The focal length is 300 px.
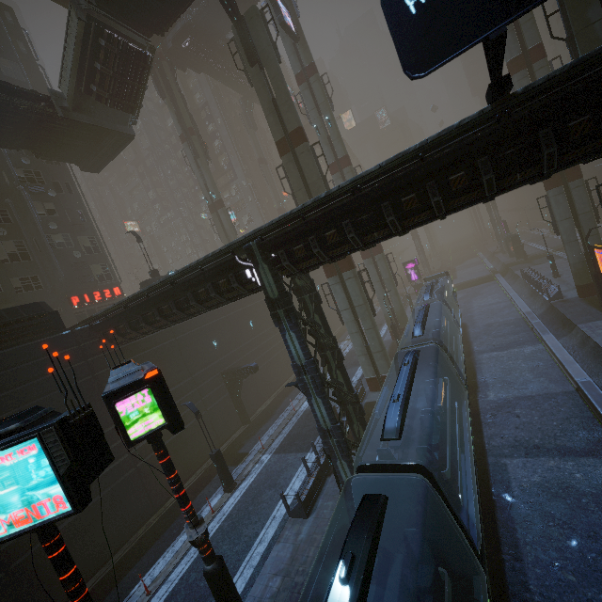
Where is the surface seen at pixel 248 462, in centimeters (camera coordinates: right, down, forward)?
(-341, 1053, 1966)

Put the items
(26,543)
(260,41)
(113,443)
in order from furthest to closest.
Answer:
1. (260,41)
2. (113,443)
3. (26,543)

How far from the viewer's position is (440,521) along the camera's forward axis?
7.07 m

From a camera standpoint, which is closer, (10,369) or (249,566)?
(249,566)

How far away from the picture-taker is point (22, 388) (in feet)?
48.0

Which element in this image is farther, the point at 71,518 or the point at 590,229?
the point at 590,229

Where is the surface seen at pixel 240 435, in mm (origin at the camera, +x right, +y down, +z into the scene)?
(-4834, 10681, 23984)

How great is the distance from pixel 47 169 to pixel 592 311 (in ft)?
157

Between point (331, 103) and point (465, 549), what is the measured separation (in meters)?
32.9

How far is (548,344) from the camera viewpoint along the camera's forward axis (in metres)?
20.2

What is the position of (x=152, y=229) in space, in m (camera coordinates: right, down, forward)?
(-34.39, -16.49, 69.88)

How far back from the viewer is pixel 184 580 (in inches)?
495

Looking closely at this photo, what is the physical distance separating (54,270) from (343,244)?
27343 millimetres

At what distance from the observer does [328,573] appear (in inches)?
417

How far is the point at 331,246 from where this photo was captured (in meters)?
10.6

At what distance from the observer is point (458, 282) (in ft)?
169

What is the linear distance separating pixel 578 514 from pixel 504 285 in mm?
32364

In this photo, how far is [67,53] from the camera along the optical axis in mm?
19734

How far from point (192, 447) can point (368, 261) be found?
22464 millimetres

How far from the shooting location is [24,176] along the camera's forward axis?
85.7 feet

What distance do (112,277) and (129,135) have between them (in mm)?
14208

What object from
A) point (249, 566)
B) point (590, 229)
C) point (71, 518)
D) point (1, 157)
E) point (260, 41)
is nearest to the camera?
point (249, 566)

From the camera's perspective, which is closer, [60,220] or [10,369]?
[10,369]
